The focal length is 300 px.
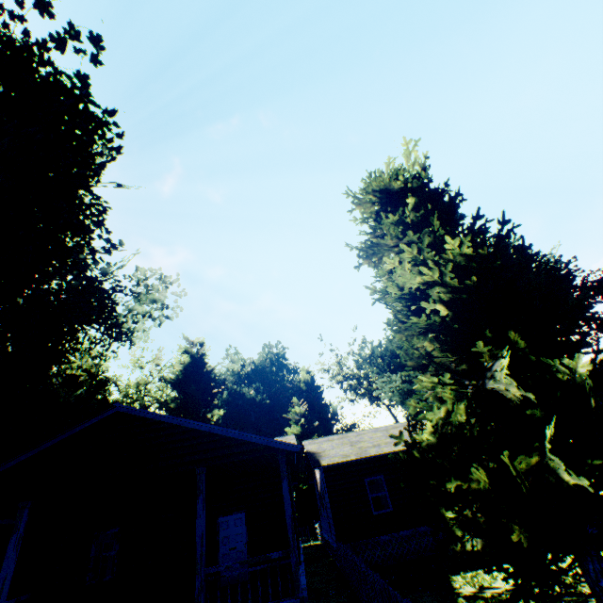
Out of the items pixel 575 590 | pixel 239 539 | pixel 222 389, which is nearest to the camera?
pixel 575 590

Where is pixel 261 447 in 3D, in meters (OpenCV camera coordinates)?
(-1.28, 4.64, 9.61)

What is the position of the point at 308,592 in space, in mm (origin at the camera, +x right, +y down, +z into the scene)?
(295, 12119, 12570)

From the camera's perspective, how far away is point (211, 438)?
973 cm

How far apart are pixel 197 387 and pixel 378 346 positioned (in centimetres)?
2283

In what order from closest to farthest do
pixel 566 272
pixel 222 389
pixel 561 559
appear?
pixel 561 559, pixel 566 272, pixel 222 389

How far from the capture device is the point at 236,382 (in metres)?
66.1

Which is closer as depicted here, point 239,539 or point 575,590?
point 575,590

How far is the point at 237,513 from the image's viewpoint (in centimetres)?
1272

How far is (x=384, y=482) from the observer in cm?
1597

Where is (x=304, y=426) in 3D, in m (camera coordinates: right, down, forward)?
(0.46, 17.42, 42.06)

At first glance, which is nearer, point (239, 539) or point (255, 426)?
point (239, 539)

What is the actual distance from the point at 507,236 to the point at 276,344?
69.4 meters

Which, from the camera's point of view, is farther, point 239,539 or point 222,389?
point 222,389

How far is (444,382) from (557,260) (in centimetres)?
3993

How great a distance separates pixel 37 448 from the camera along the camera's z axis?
9.04 m

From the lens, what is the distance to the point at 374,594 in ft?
25.5

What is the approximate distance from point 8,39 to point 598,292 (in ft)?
169

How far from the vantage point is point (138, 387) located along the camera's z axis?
36.2 metres

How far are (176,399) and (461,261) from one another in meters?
35.6

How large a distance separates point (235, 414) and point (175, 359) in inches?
827

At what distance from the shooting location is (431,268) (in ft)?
26.2

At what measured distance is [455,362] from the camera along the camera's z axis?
7.64 metres
